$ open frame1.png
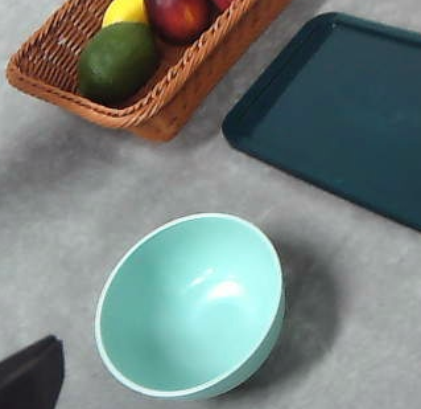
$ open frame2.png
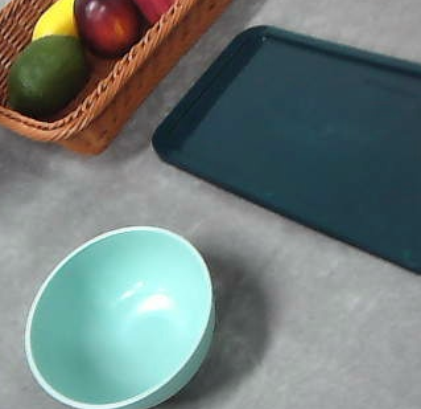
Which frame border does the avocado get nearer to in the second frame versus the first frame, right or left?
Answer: left
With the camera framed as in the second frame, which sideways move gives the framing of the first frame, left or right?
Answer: left
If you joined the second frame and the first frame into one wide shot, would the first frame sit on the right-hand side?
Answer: no
